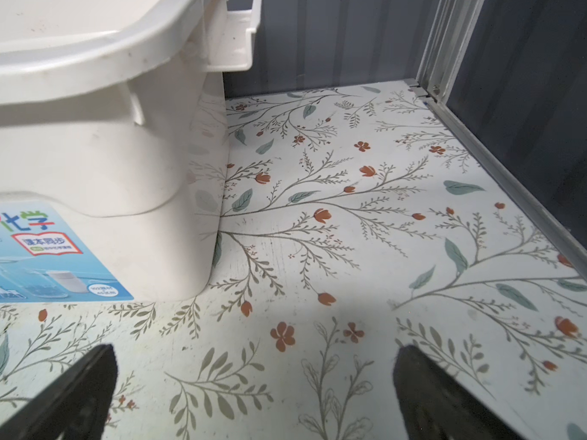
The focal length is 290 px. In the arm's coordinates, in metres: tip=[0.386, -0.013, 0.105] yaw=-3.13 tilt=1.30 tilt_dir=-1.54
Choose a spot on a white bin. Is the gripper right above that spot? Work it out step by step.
White bin: at (109, 156)
Where the gripper would land: (264, 430)
Error right in the image ≈ -0.049 m
Error up in the image ≈ 0.054 m
Image right, in the arm's axes = (cos(yaw), sin(yaw)) = (cos(-3.13), sin(-3.13)) = (-1.000, -0.012)
Image up, in the arm's axes = (-sin(yaw), cos(yaw)) = (0.012, -1.000)
Move = error right × image right + error up × image up = -0.049 × (-1.000, -0.012) + 0.054 × (0.012, -1.000) = (0.050, -0.053) m
Goal = tip + move = (0.386, -0.013) + (0.050, -0.053) = (0.436, -0.066) m
Distance to move = √(0.050² + (-0.053)²) = 0.073 m
Lined up (within 0.02 m)? 0.073 ≥ 0.02, so no
